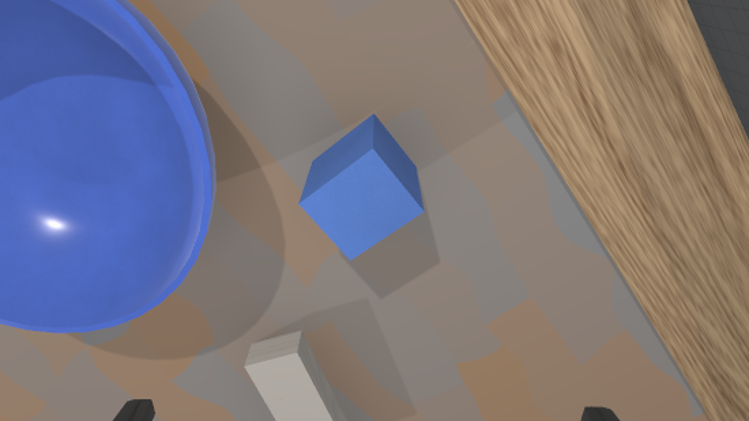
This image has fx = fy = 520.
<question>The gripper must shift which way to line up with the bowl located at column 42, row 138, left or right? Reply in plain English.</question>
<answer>The lateral correction needed for the bowl located at column 42, row 138 is to the left.</answer>
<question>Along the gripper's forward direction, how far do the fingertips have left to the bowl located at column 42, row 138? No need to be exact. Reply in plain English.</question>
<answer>Along the tool axis, the bowl located at column 42, row 138 sits beyond the tool tip by 16 centimeters.</answer>
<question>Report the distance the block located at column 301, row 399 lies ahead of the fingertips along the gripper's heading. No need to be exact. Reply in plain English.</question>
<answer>Along the tool axis, the block located at column 301, row 399 sits beyond the tool tip by 13 centimeters.</answer>
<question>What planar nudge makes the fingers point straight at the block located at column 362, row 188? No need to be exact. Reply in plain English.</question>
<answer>To line the gripper up with the block located at column 362, row 188, it should move 0 centimeters to the left and 1 centimeter up.</answer>
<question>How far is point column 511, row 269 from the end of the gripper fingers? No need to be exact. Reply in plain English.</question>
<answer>The gap between the jaw tips and point column 511, row 269 is about 18 centimeters.</answer>
